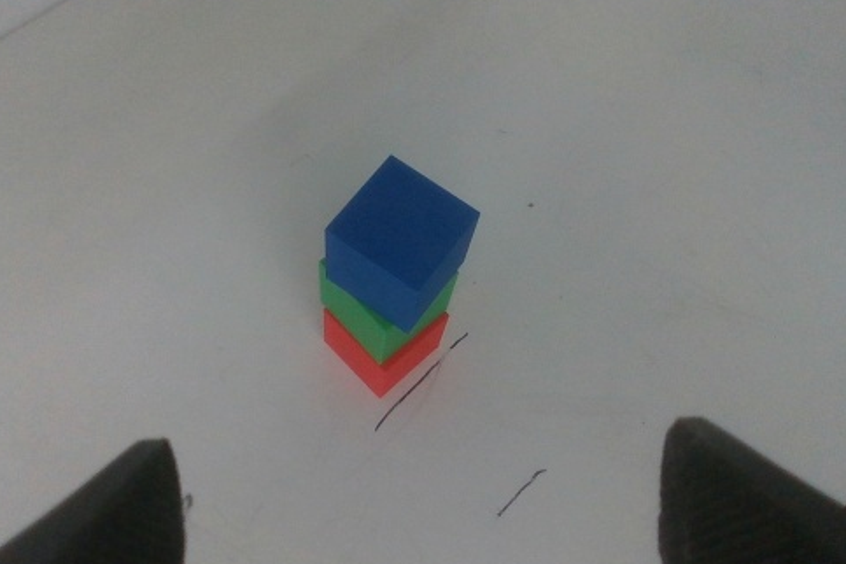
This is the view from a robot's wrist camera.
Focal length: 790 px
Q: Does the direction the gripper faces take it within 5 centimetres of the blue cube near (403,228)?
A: Yes.
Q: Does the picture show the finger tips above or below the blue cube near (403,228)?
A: Below.
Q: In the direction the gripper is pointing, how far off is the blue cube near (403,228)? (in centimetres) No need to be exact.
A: 23 centimetres.
